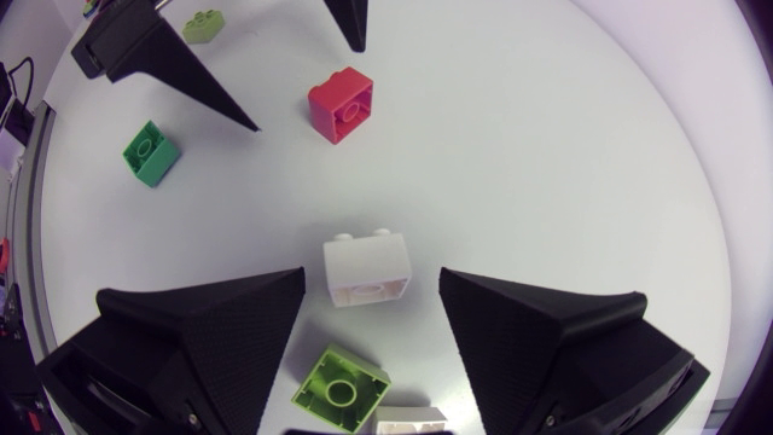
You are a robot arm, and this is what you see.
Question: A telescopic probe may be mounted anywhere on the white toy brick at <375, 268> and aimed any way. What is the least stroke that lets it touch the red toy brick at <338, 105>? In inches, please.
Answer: 2.3

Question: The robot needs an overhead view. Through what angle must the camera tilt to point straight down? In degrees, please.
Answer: 18

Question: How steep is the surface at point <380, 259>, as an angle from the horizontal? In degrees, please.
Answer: 13

